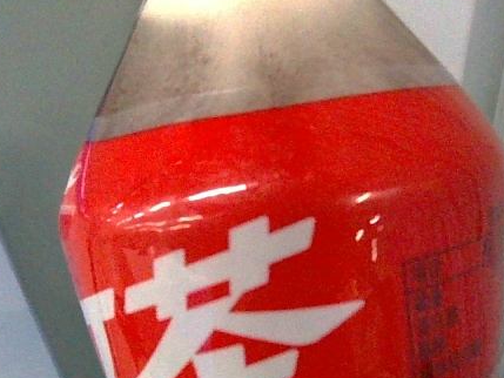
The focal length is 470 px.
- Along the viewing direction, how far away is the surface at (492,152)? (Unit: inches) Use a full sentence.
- From the viewpoint of this photo, the surface at (492,152) is 2.5 in away.
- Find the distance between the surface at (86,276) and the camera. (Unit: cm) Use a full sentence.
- The camera is separated from the surface at (86,276) by 6.3 cm.
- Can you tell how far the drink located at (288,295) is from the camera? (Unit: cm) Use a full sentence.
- The z-distance from the camera to the drink located at (288,295) is 5.7 cm.
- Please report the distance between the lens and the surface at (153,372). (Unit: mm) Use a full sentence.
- The surface at (153,372) has a depth from the camera of 60 mm.
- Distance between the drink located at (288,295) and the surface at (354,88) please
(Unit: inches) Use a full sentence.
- The distance separating the drink located at (288,295) and the surface at (354,88) is roughly 1.1 in.
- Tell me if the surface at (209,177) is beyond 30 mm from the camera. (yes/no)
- yes
